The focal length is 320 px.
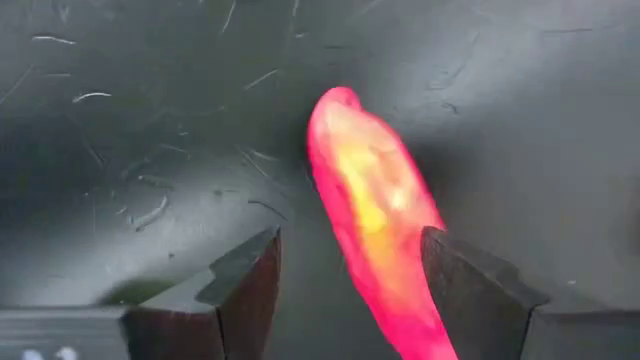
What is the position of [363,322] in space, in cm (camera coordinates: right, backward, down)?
(2.0, -15.5, 6.7)

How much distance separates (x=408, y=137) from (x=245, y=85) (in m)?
0.069

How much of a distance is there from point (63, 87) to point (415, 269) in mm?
156

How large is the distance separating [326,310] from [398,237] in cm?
6.7

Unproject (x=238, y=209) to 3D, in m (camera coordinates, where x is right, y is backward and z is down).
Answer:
(-0.037, -0.143, 0.012)

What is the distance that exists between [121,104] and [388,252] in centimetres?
12.2

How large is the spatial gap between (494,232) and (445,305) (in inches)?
2.66

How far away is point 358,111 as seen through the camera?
0.114 meters

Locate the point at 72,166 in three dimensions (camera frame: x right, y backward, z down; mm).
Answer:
(-110, -141, -7)

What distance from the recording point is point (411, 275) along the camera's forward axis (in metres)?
0.110

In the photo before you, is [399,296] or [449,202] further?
[449,202]

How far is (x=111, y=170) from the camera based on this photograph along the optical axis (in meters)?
0.141

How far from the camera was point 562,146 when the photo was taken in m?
0.130

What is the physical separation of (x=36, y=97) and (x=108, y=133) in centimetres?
3.2

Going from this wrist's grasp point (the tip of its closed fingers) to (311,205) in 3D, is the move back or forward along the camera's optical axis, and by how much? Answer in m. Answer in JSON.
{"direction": "forward", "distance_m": 0.031}

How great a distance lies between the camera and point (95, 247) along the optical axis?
15.1cm

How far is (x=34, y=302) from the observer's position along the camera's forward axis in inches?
6.30

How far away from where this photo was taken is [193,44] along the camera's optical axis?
12.6 centimetres

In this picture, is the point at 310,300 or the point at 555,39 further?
the point at 310,300

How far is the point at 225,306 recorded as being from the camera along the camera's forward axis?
0.199 ft

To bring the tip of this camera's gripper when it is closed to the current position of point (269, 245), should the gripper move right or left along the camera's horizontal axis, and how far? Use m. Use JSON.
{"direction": "left", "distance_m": 0.025}

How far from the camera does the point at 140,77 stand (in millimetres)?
130

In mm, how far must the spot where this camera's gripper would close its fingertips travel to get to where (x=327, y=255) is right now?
41

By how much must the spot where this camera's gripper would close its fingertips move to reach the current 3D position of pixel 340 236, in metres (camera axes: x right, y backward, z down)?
(-0.004, -0.008, 0.000)
